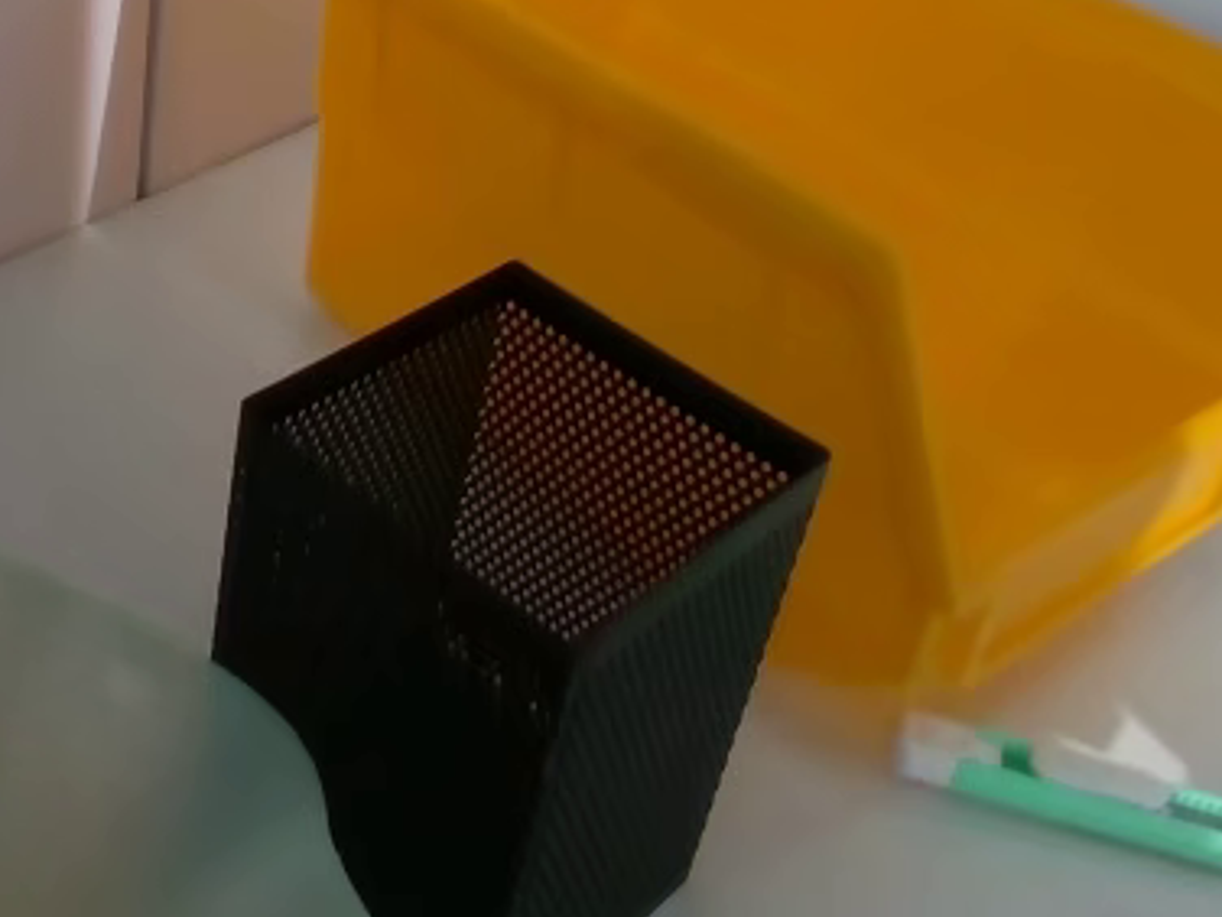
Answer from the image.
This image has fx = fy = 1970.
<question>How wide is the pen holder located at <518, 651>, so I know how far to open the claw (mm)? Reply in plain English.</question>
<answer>Maybe 96 mm.</answer>
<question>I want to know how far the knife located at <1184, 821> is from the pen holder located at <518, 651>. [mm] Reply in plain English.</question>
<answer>The distance is about 191 mm.</answer>
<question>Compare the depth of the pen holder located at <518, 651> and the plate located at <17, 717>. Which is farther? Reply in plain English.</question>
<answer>My answer is the plate.</answer>
